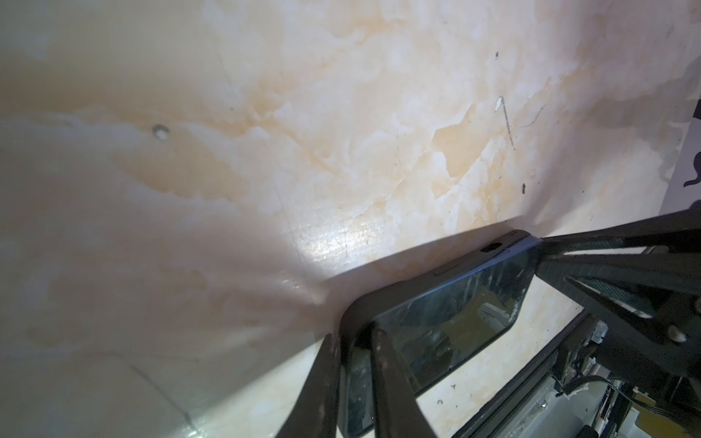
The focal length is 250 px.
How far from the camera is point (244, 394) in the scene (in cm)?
9.1

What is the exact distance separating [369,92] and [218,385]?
0.109 m

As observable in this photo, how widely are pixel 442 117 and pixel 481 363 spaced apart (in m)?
0.183

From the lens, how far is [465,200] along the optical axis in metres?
0.132

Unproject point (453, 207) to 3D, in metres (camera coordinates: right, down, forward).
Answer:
(0.051, -0.001, 0.127)

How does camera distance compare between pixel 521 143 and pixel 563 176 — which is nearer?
pixel 521 143

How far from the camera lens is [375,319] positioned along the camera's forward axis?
9.6 cm

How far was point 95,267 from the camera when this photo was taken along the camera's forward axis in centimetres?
6.0

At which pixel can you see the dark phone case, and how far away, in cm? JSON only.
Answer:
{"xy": [455, 265], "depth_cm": 12.6}

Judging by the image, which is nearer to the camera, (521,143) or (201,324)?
(201,324)

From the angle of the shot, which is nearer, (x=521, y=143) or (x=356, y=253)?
(x=356, y=253)

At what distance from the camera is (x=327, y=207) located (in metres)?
0.090

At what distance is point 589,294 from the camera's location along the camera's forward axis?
147 mm

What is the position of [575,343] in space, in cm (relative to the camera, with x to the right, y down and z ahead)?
(26.3, 14.9, 29.1)

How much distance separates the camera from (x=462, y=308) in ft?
0.421

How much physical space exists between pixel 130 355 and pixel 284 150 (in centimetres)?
7.0

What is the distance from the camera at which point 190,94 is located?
0.062 meters

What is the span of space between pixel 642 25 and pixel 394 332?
30.3 cm
